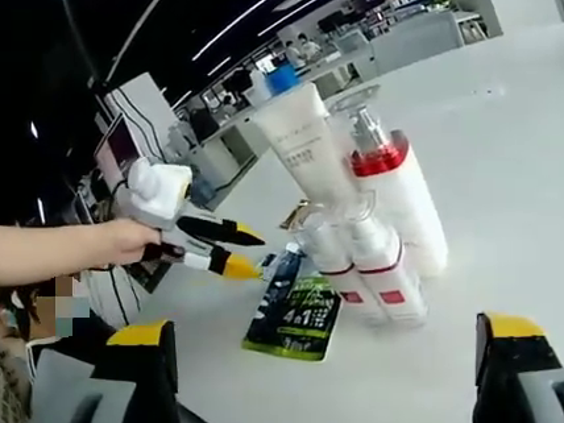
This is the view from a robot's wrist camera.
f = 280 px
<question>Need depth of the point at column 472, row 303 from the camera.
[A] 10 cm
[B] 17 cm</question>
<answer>[B]</answer>
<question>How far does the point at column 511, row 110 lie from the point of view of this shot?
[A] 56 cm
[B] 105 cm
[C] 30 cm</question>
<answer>[C]</answer>
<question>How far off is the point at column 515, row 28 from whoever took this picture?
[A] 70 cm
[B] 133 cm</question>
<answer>[B]</answer>
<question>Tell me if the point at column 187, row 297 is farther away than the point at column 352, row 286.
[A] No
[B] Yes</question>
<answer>[B]</answer>
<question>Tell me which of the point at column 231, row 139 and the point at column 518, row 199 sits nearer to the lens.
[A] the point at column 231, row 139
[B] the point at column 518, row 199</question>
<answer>[B]</answer>
